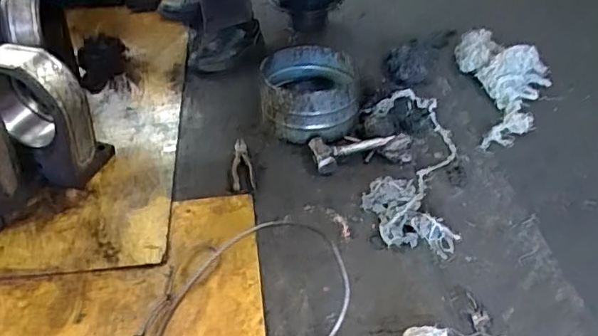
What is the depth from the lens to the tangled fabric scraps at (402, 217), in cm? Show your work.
Edge pixels: (379, 177), (442, 259)
Real span across the view ≈ 22.4 cm
Apparent span = sqrt((442 - 379)^2 + (259 - 177)^2) = 103 px
Focal length ≈ 550 px
Depth = focal length * real span / apparent span = 550 * 22.4 / 103 = 119.6 cm
